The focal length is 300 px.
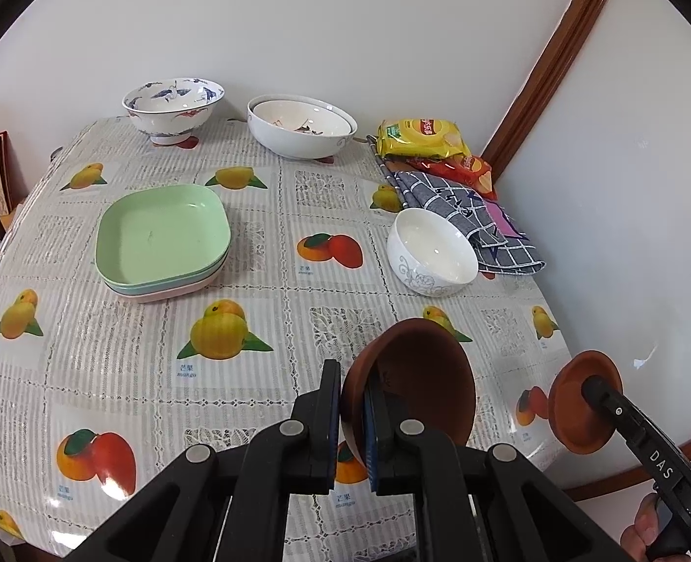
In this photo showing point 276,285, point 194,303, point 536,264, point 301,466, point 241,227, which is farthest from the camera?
point 536,264

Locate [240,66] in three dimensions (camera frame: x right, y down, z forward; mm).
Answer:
(-200, -412, 446)

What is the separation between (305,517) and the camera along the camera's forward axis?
182mm

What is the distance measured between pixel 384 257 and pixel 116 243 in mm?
328

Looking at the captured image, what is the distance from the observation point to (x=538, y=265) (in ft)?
1.540

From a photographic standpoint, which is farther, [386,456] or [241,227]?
[241,227]

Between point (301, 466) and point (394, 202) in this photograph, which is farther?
point (394, 202)

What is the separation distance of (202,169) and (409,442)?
443mm

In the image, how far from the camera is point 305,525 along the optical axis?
0.178 m

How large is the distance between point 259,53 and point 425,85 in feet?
1.181

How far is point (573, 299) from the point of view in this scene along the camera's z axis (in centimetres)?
52.7

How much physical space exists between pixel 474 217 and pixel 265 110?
427mm

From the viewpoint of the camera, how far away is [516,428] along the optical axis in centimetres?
29.5

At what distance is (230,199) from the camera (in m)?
0.368

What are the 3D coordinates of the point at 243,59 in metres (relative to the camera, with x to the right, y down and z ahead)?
(-0.193, -0.422, 0.436)

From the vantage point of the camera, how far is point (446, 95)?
1.907 ft

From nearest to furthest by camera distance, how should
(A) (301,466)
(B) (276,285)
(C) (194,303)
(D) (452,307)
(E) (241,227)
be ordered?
1. (A) (301,466)
2. (C) (194,303)
3. (B) (276,285)
4. (E) (241,227)
5. (D) (452,307)

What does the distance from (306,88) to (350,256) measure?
1.299 feet

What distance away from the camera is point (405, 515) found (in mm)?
204

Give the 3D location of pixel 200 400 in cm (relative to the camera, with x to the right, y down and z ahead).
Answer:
(-12.0, 9.7, 21.4)

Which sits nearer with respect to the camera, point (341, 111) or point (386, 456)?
point (386, 456)

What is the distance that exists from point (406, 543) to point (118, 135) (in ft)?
2.315

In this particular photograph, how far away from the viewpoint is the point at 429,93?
573 millimetres
